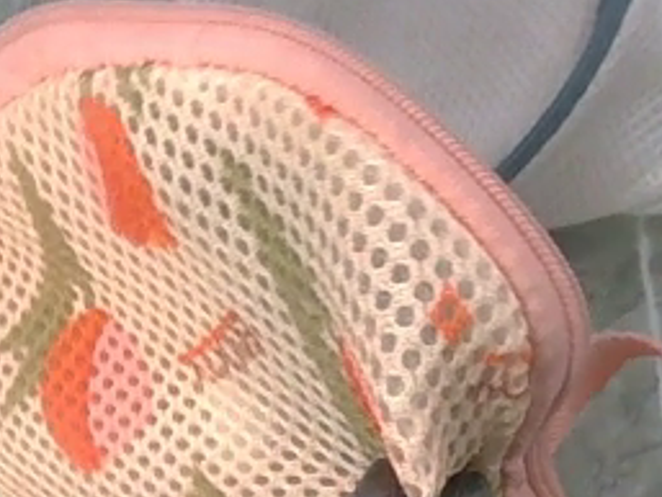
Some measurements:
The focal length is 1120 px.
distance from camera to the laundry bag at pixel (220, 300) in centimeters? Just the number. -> 15.4
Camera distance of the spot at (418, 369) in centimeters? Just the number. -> 12.6
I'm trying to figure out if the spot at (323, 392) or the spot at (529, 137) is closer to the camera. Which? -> spot at (323, 392)
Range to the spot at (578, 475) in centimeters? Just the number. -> 32.9
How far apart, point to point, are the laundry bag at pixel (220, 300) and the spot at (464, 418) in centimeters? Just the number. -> 4.1
